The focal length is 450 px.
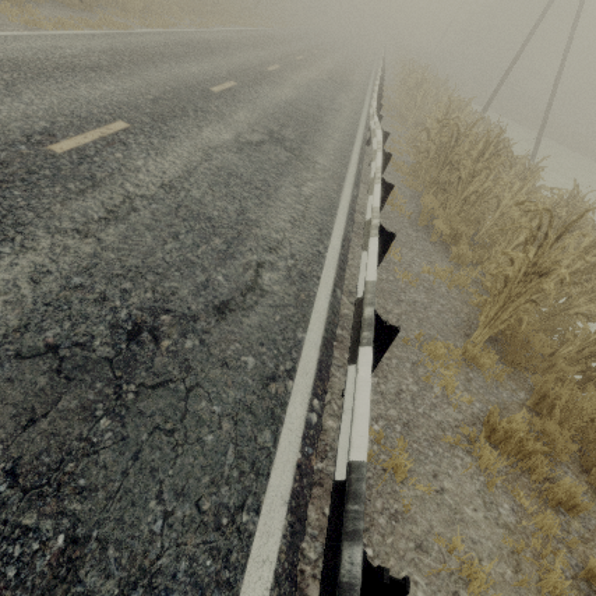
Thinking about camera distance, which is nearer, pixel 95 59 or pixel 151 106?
pixel 151 106

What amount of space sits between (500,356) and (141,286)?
180 inches

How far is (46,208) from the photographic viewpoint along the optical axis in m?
4.33

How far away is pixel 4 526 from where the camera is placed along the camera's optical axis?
87.5 inches

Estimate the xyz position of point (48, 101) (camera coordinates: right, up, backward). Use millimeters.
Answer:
(-3627, 2860, -6372)

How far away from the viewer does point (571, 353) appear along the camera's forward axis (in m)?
6.05

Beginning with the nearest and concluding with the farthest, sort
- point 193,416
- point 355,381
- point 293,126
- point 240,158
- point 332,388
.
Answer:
point 355,381, point 193,416, point 332,388, point 240,158, point 293,126

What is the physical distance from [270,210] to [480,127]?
13.7m

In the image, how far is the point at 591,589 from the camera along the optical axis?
3.55 m

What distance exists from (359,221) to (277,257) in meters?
2.84

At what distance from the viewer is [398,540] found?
10.7 ft

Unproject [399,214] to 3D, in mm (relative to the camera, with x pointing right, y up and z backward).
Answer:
(2032, 1686, -8939)

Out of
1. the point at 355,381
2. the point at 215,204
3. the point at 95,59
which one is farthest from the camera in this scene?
the point at 95,59

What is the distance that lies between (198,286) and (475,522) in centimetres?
313

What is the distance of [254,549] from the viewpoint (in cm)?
266

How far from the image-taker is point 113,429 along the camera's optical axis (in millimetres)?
2852

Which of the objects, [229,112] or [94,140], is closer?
[94,140]

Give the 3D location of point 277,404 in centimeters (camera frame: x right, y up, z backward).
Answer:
(-17, -85, -361)

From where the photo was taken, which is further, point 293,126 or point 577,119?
point 577,119

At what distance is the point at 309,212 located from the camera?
686cm

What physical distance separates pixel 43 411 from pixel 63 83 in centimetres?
652
